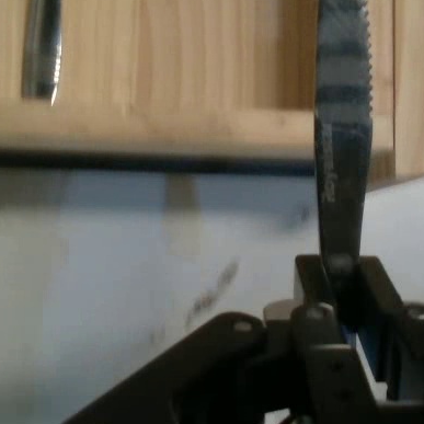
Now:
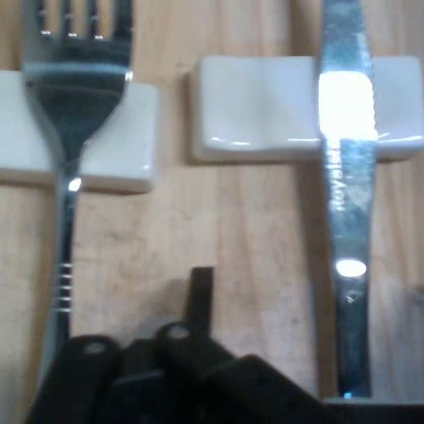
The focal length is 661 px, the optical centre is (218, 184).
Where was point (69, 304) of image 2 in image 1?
out of view
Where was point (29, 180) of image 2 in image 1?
out of view
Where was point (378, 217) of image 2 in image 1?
out of view
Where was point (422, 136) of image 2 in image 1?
out of view
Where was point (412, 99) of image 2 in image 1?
out of view
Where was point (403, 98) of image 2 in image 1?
out of view
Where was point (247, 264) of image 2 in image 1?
out of view
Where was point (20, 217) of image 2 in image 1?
out of view
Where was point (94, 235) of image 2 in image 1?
out of view
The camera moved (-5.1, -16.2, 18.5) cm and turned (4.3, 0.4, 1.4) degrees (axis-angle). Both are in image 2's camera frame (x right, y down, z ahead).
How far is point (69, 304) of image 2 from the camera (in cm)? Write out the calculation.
Same point in image 1: out of view, so can't triangulate
Depth by eye ≈ 19.6 cm
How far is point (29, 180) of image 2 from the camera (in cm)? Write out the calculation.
Same point in image 1: out of view, so can't triangulate
Depth by eye ≈ 20.8 cm
